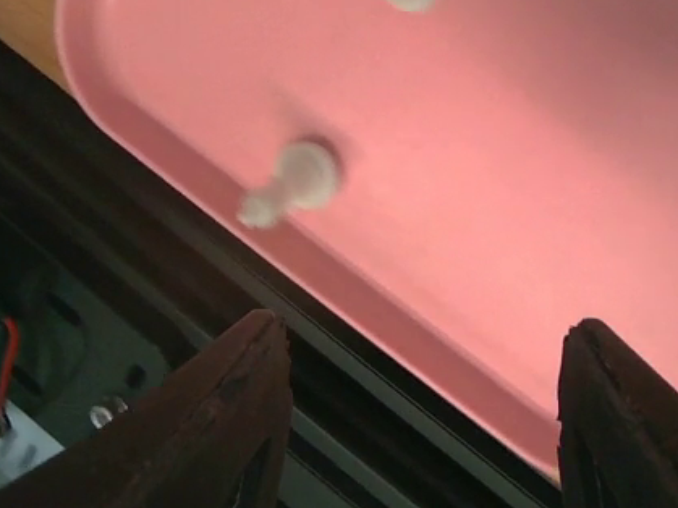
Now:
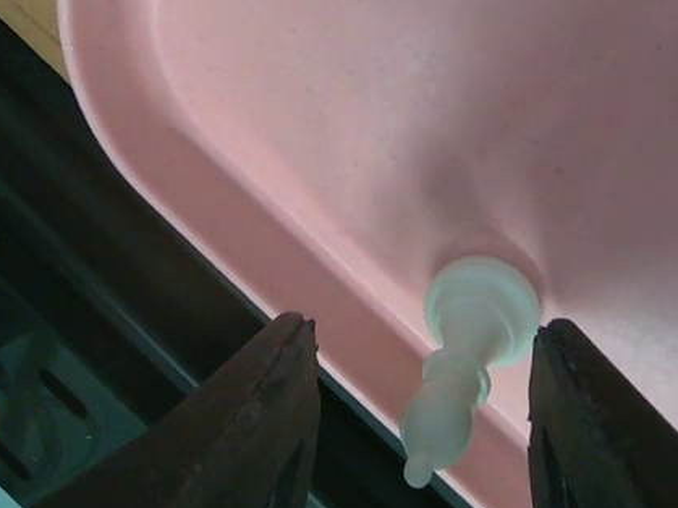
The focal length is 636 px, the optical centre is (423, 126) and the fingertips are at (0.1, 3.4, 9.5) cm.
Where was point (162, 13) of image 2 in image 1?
[116, 30]
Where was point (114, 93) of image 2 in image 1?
[92, 83]
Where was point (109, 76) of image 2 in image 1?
[88, 74]
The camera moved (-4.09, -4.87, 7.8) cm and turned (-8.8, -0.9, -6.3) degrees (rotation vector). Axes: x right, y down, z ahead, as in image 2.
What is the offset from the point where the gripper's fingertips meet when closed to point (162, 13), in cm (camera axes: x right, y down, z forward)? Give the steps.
Match in image 1: (116, 30)
Lens distortion: small
Corrected for the turn = (116, 30) rotated by (8.8, 0.9, 6.3) degrees = (134, -106)
Parallax in y = -106 − 13 = -119 px
Pixels from centre = -106 − 126 = -232 px
Depth = (focal length × move down − pixels from centre × move ahead) / parallax = (636 × (-4.87) − (-232) × 7.8) / (-119) = (-3097.32 − (-1809.6)) / (-119) = -1287.72 / (-119) = 10.8 cm
Right of the camera = (x − centre x) × depth / focal length = (162 − 423) × 10.8 / 636 = -4.4 cm
Down from the camera = (y − centre y) × depth / focal length = (13 − 126) × 10.8 / 636 = -1.9 cm
Offset = (right, down, depth) − fingertips = (-4.4, -1.9, 10.8) − (0.1, 3.4, 9.5) = (-4.5, -5.3, 1.3) cm
Between the fingers? no
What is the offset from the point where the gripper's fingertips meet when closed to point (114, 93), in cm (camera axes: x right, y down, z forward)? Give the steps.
Match in image 1: (92, 83)
Lens distortion: small
Corrected for the turn = (92, 83) rotated by (8.8, 0.9, 6.3) degrees = (108, -53)
Parallax in y = -53 − 93 = -146 px
Pixels from centre = -53 − 126 = -179 px
Depth = (focal length × move down − pixels from centre × move ahead) / parallax = (636 × (-4.87) − (-179) × 7.8) / (-146) = (-3097.32 − (-1396.2)) / (-146) = -1701.12 / (-146) = 11.7 cm
Right of the camera = (x − centre x) × depth / focal length = (114 − 423) × 11.7 / 636 = -5.7 cm
Down from the camera = (y − centre y) × depth / focal length = (93 − 126) × 11.7 / 636 = -0.6 cm
Offset = (right, down, depth) − fingertips = (-5.7, -0.6, 11.7) − (0.1, 3.4, 9.5) = (-5.8, -4.0, 2.2) cm
Between the fingers? no
